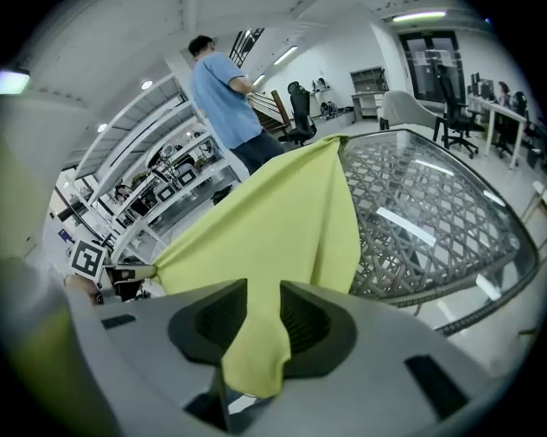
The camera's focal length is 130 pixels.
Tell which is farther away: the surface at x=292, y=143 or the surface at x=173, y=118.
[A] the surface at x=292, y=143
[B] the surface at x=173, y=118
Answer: A
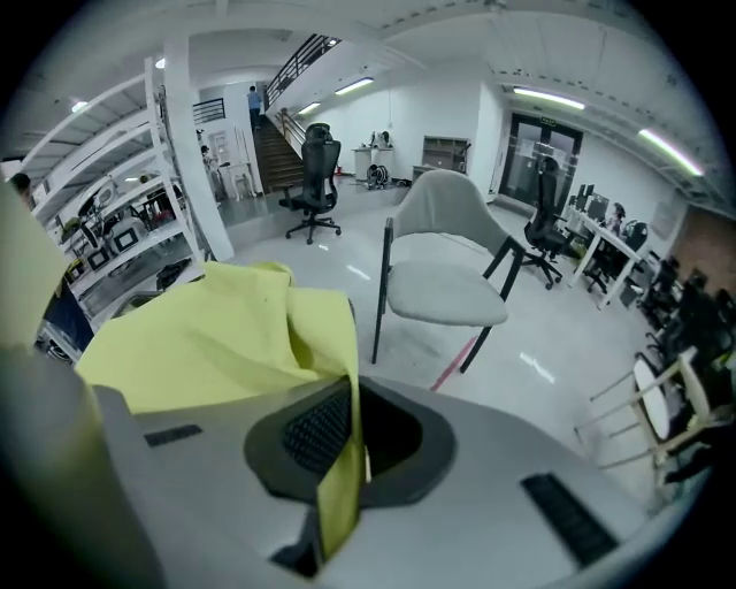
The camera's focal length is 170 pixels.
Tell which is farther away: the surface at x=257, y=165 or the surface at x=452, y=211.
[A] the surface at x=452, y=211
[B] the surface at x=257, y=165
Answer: B
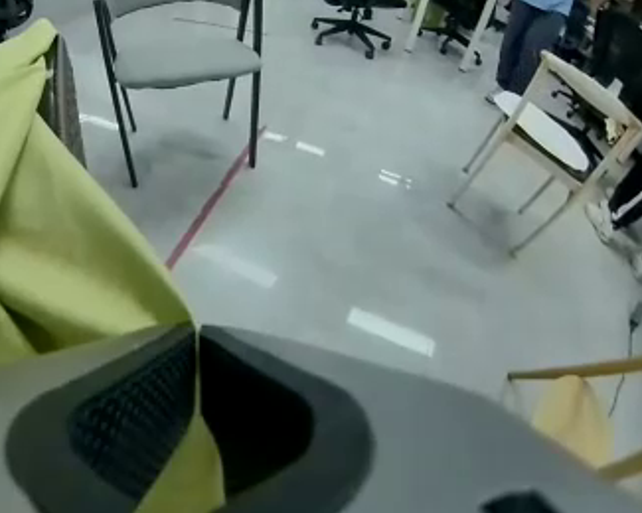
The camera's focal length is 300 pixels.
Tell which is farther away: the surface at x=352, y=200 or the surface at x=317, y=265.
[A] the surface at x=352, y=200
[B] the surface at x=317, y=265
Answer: A
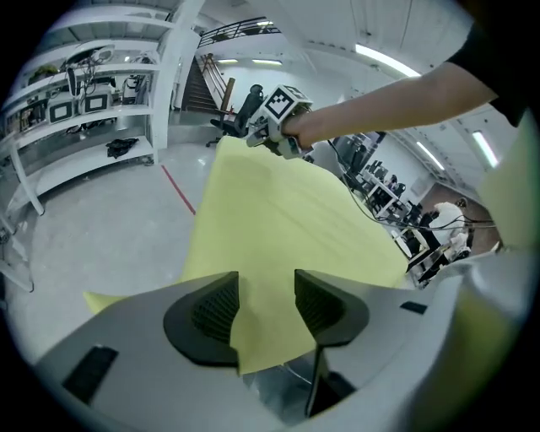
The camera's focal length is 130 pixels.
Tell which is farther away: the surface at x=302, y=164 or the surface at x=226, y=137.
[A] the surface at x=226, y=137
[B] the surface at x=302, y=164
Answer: B
